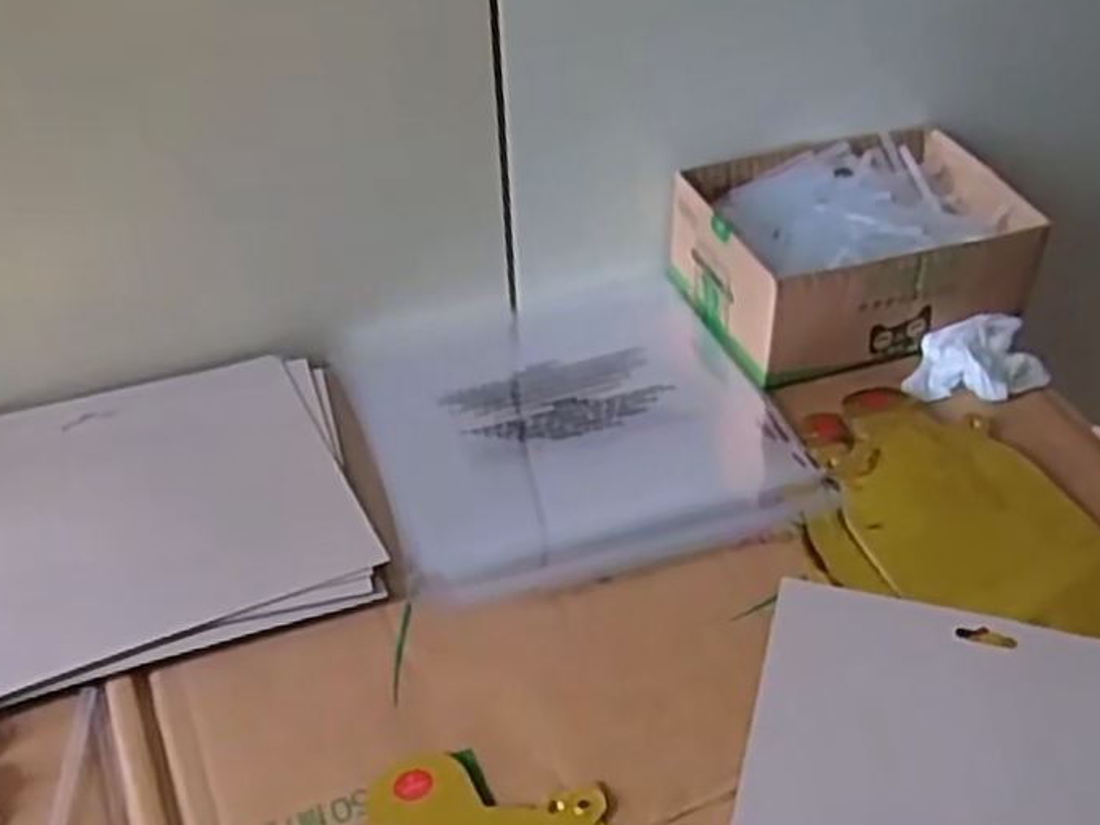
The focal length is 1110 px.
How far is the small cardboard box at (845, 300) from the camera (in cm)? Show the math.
Opposite edges: (680, 293), (1037, 209)
Actual size ≈ 21.9 cm
Apparent size = √((1037 - 680)² + (293 - 209)²) = 367 px
Distance = focal length · actual size / apparent size = 1110 · 21.9 / 367 = 66.2 cm
